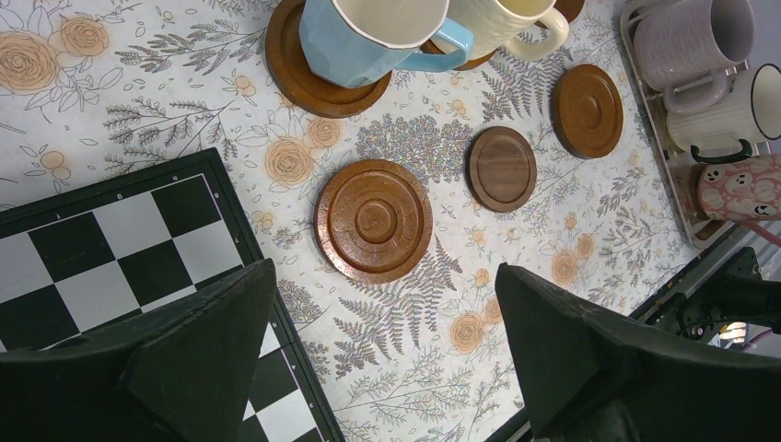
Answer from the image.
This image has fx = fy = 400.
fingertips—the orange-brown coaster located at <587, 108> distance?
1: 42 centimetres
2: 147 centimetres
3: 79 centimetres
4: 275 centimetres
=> 1
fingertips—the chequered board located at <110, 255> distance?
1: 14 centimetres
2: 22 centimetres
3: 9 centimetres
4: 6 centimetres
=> 2
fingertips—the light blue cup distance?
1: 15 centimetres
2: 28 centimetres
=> 1
